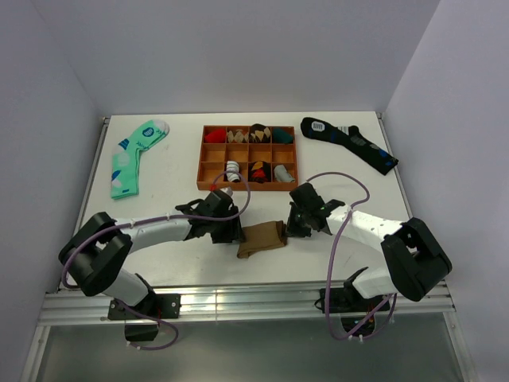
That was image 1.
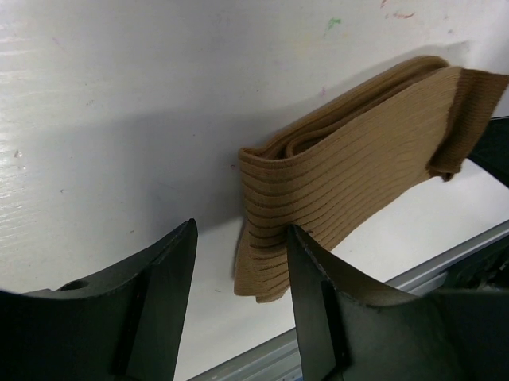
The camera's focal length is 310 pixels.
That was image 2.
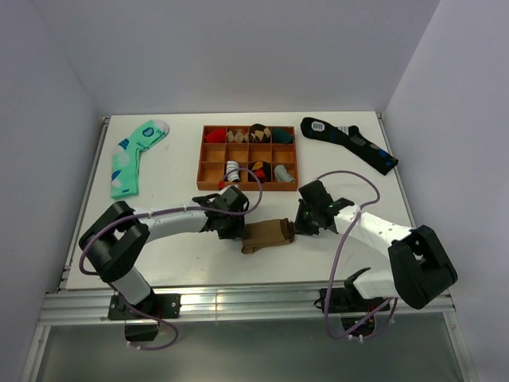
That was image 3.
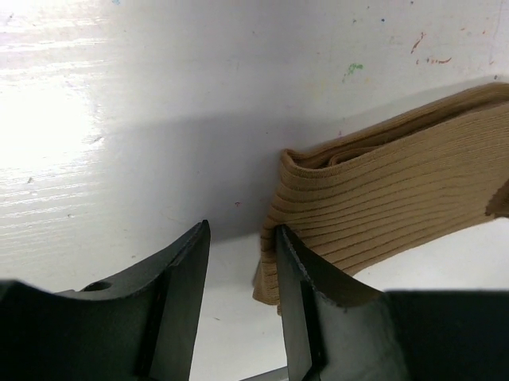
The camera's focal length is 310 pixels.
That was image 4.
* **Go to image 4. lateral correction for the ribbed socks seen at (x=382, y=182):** right by 6.8 cm
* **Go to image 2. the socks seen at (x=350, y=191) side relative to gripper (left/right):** right
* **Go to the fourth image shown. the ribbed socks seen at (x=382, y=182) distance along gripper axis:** 1.9 cm
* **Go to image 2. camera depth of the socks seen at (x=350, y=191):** 16.5 cm
